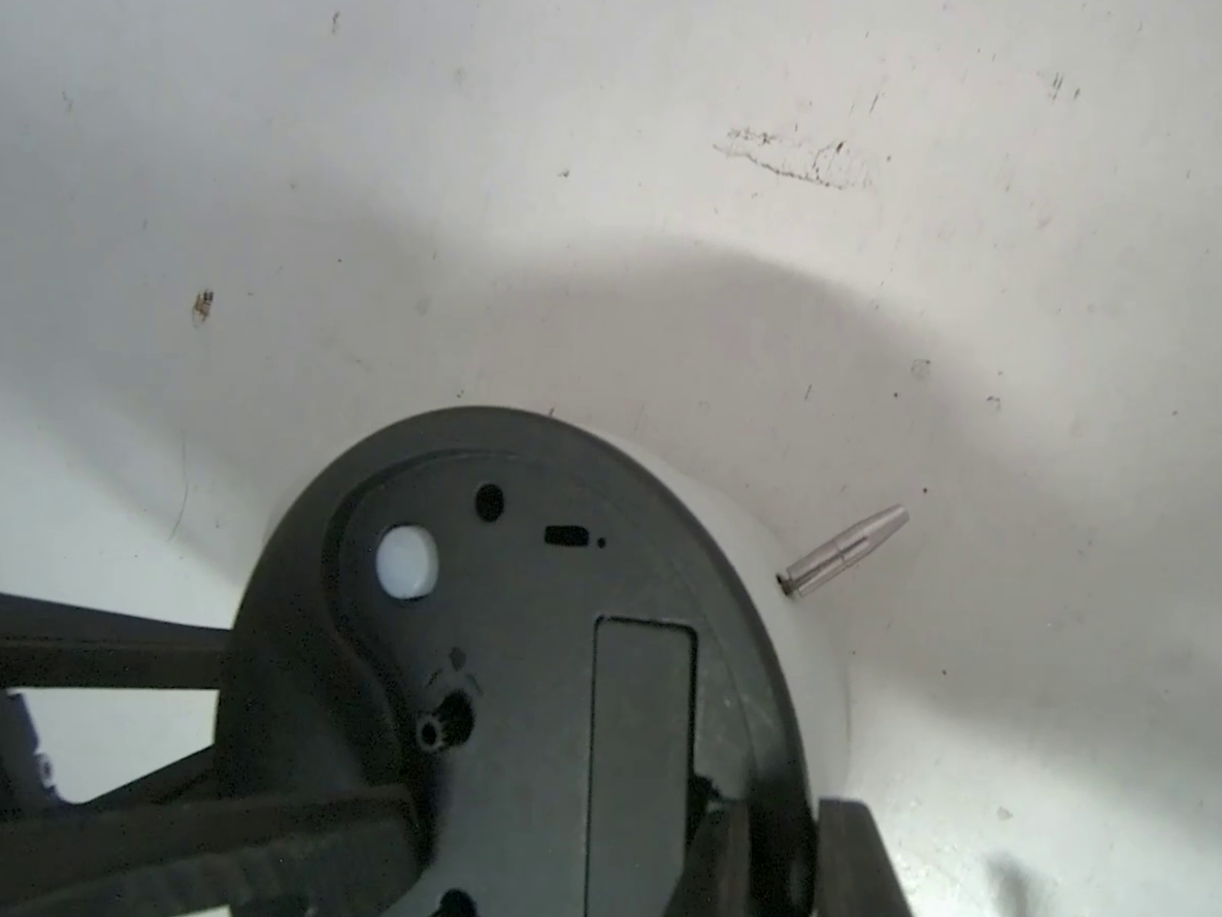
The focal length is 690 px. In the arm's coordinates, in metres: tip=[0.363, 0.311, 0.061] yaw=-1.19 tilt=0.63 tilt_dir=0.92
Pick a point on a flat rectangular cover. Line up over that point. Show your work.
Flat rectangular cover: at (643, 808)
Where the gripper would land: (807, 701)
Gap right in the image ≈ -0.009 m
Gap up in the image ≈ 0.001 m
Image right, in the arm's axes = (cos(yaw), sin(yaw)) = (cos(-1.19), sin(-1.19)) = (0.372, -0.928)
Image up, in the arm's axes = (-sin(yaw), cos(yaw)) = (0.928, 0.372)
Move = gap right × image right + gap up × image up = -0.009 × (0.372, -0.928) + 0.001 × (0.928, 0.372) = (-0.002, 0.009) m
New position = tip + move = (0.363, 0.311) + (-0.002, 0.009) = (0.361, 0.320) m
Distance to move = √((-0.002)² + 0.009²) = 0.009 m
Lined up before moving (within 0.02 m)? 0.009 < 0.02, so yes
